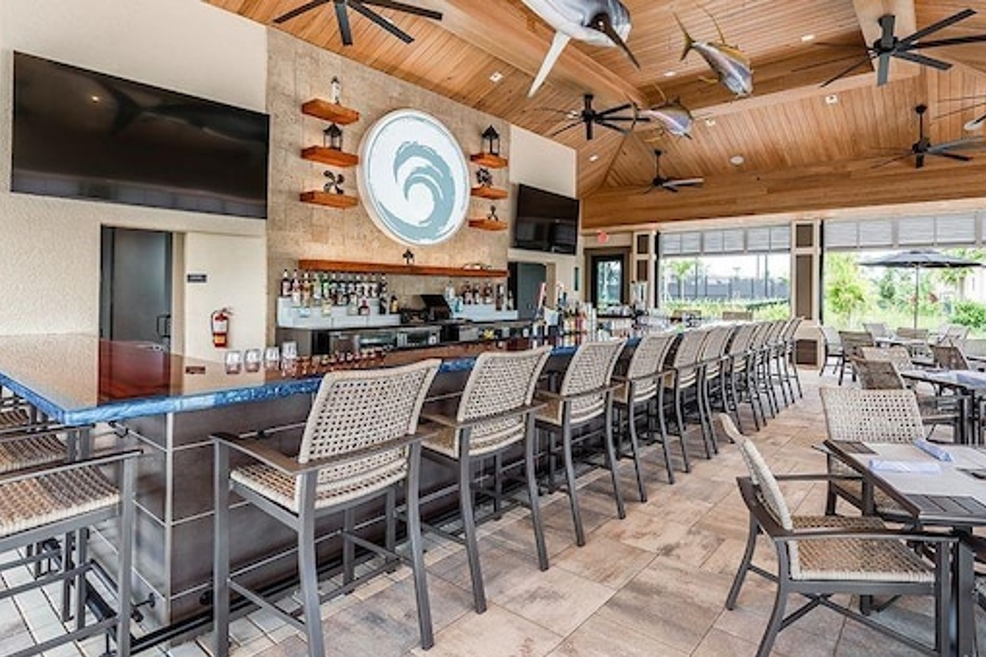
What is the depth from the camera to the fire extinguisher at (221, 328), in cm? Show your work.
Edges: (221, 308), (218, 348)
Actual size across the line of sight: about 39.8 cm
Size in the image = sqrt((221 - 218)^2 + (348 - 308)^2) = 40 px
Focal length: about 590 px
Distance = focal length * actual size / size in the image = 590 * 39.8 / 40 = 587.0 cm
